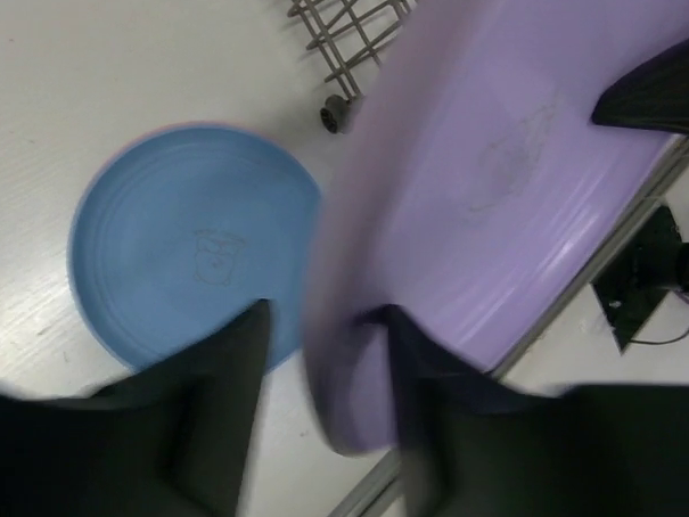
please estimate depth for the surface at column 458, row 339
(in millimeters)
Depth: 196 mm.
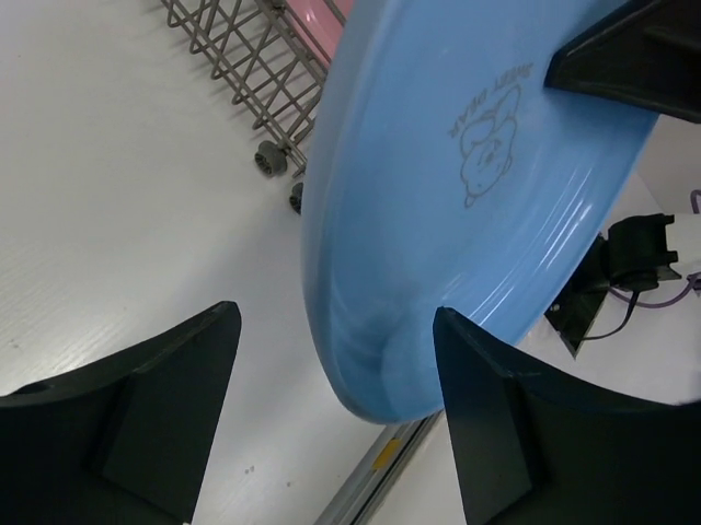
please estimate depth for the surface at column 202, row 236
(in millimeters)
Depth: 398 mm.
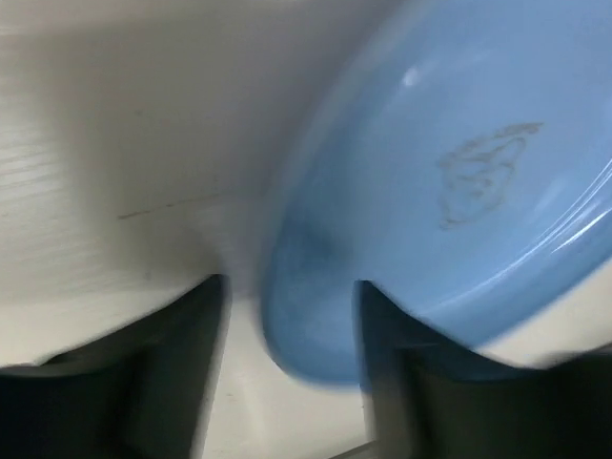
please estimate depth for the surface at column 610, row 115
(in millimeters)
Depth: 162 mm.
